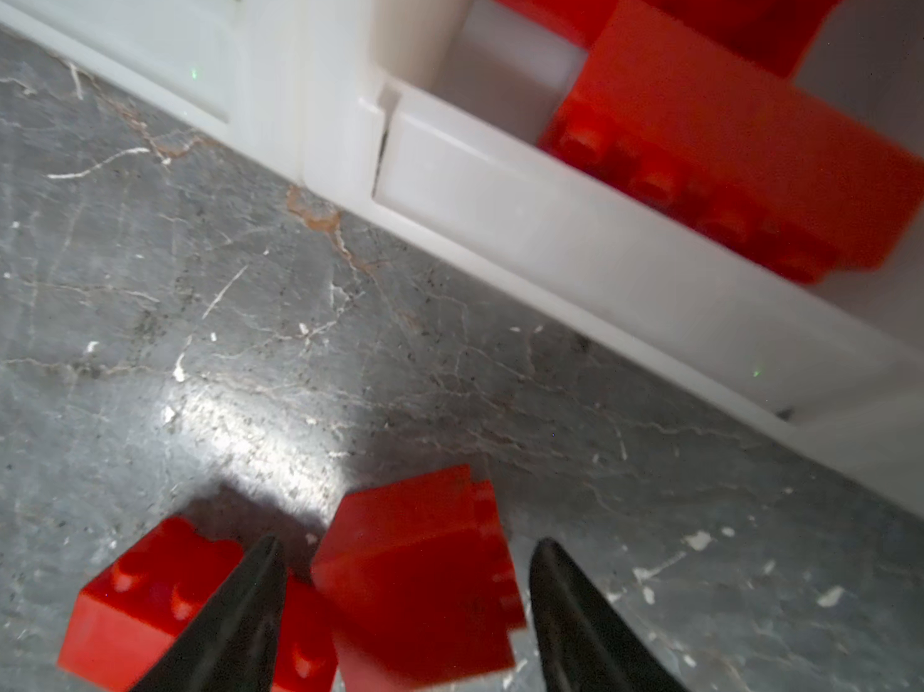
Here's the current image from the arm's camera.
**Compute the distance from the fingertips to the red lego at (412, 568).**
0.4 cm.

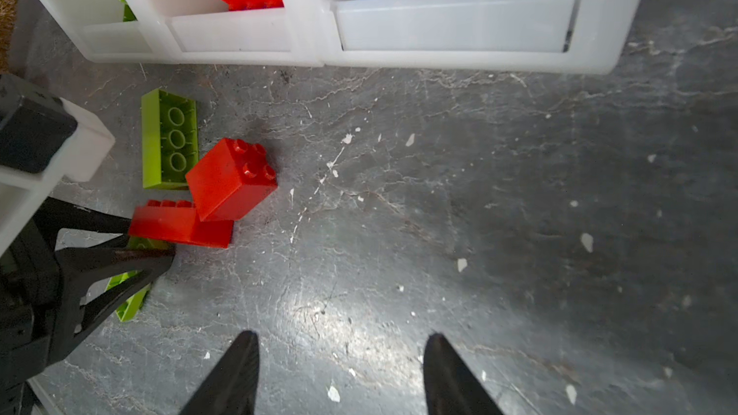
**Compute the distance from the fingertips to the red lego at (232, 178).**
11.9 cm.

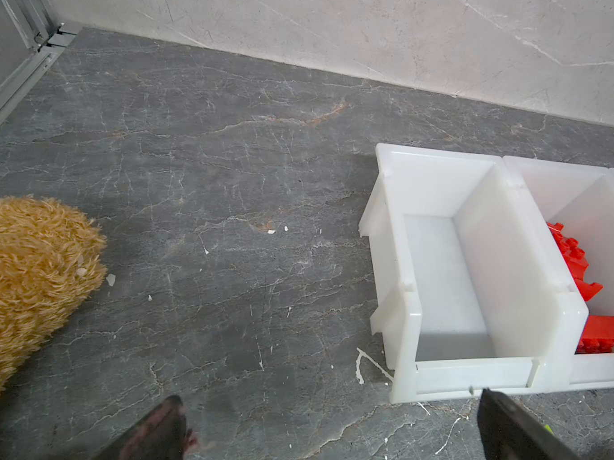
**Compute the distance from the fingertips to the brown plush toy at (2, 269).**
17.8 cm.

